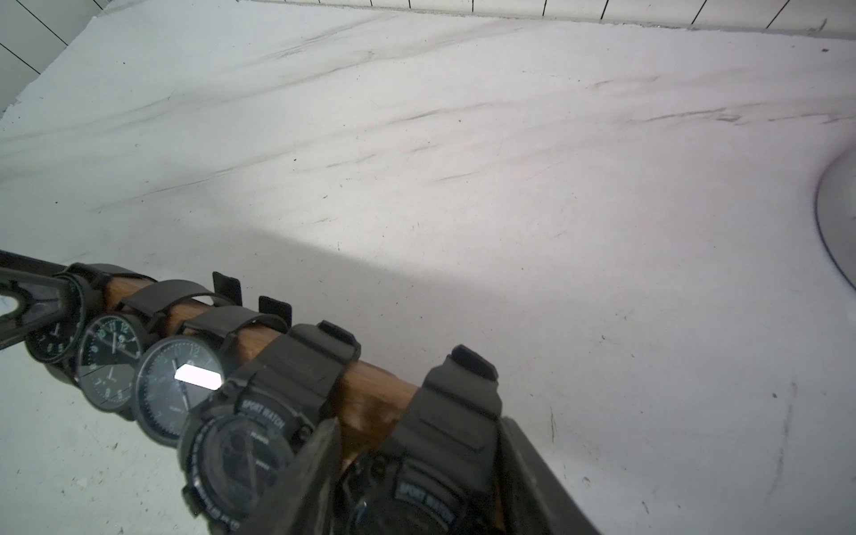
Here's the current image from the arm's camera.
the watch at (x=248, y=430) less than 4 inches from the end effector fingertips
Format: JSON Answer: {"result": true}
